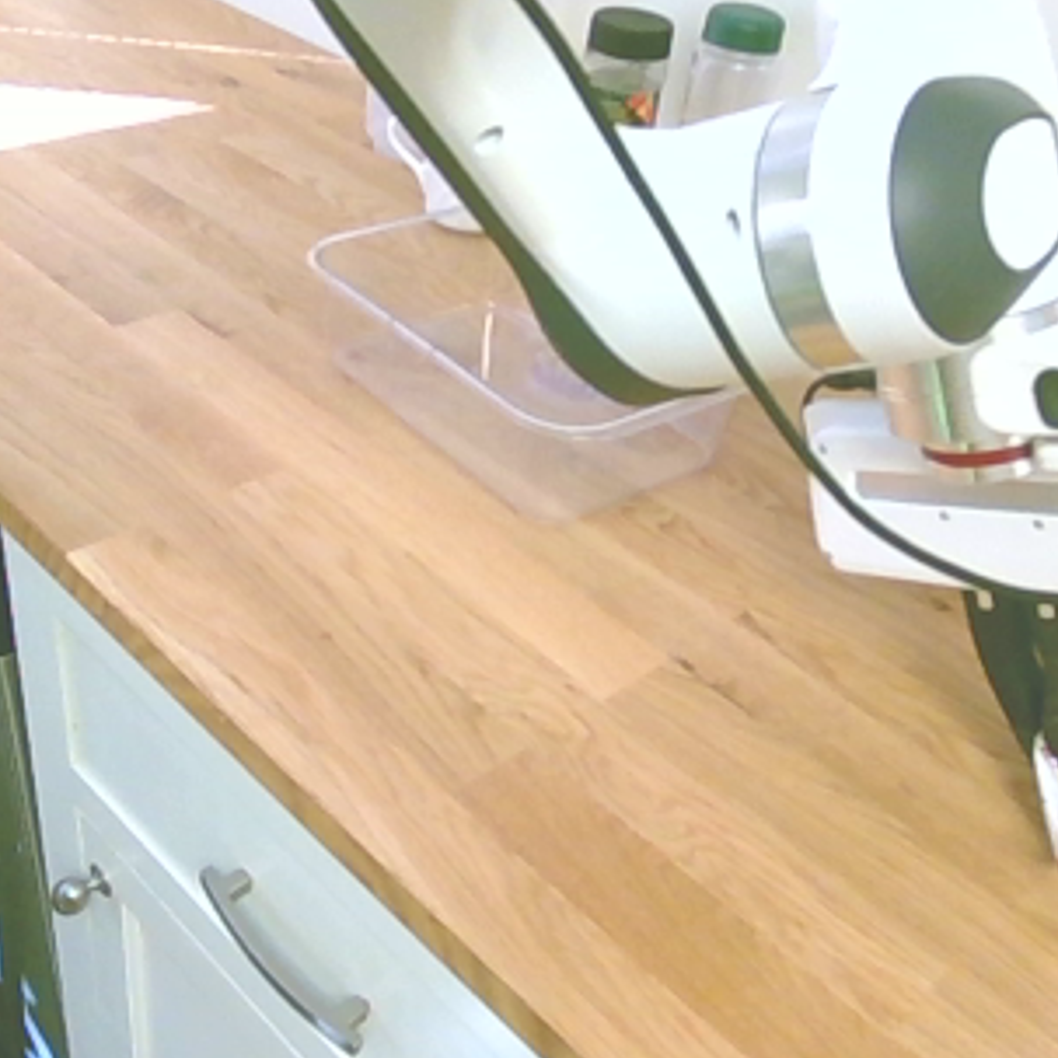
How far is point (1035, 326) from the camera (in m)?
0.499
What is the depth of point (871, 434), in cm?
59.1
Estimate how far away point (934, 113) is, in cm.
41.1
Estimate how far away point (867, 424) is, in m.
0.592
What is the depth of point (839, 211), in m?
0.419
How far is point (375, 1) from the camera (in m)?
0.373
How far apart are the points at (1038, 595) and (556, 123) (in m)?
0.285
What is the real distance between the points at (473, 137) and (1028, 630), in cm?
33.4
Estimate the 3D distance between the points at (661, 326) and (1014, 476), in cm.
17.2
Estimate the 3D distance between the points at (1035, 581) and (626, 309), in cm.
21.4
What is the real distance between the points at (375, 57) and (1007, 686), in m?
0.388
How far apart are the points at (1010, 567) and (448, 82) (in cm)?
31.3
